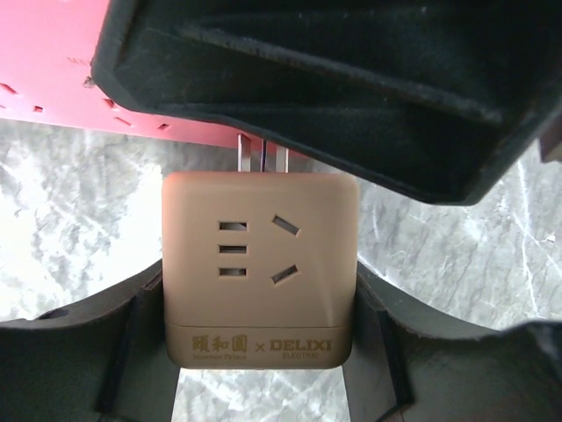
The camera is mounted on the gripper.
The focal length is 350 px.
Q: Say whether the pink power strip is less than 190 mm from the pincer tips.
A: Yes
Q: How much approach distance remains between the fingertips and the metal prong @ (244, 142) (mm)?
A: 12
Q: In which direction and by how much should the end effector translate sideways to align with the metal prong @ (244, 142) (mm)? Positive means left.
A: 6
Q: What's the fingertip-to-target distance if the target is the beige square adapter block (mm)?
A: 60
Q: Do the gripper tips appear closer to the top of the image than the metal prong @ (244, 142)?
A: No
